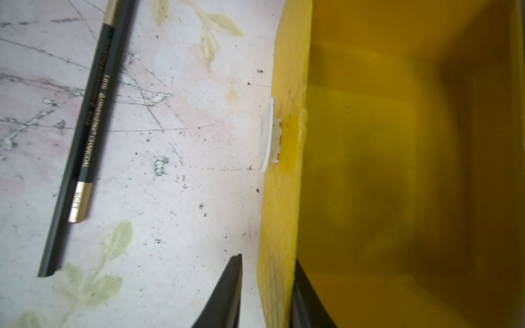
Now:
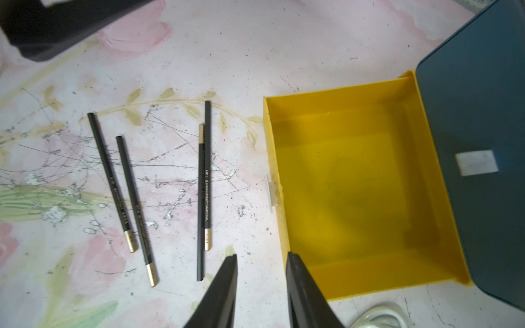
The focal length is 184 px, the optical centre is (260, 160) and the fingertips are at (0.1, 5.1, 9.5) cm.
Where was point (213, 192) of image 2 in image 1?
[114, 121]
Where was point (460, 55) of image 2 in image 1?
out of view
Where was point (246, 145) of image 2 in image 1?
[196, 59]
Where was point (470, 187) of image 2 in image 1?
out of view
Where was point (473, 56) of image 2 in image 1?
out of view
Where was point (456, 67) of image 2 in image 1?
out of view
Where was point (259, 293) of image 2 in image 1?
[163, 312]
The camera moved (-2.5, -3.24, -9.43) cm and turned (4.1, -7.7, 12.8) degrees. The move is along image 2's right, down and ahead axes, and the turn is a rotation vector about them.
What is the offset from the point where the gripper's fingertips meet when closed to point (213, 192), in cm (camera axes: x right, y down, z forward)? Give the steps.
Match in image 1: (114, 121)
Lens distortion: small
Corrected for the turn = (114, 121) rotated by (-4.1, 7.7, -12.8) degrees = (148, 165)
Parallax in x = 148 − 213 = -65 px
Pixels from centre = 148 − 260 = -112 px
Depth = (focal length × move right − pixels from centre × move ahead) / parallax = (184 × (-2.5) − (-112) × (-9.43)) / (-65) = (-460 − 1056.16) / (-65) = -1516.16 / (-65) = 23.3 cm
Right of the camera ≈ -5.9 cm
Down from the camera ≈ 3.8 cm
Offset = (right, down, depth) − fingertips = (-5.9, 3.8, 23.3) − (0.1, 5.1, 9.5) = (-6.0, -1.3, 13.8) cm
If I closed now, would that point be between the fingertips? no
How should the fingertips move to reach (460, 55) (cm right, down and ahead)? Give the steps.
Match in image 1: out of view, so can't triangulate
Depth ≈ 14.1 cm
Right of the camera ≈ 15.4 cm
Down from the camera ≈ -7.5 cm
Offset = (right, down, depth) − fingertips = (15.4, -7.5, 14.1) − (0.1, 5.1, 9.5) = (15.3, -12.6, 4.6) cm
If I closed now, would that point be between the fingertips? no
